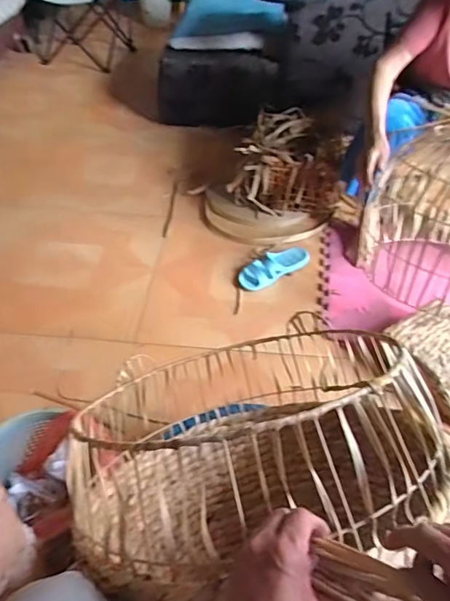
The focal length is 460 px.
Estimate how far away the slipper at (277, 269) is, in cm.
150.7
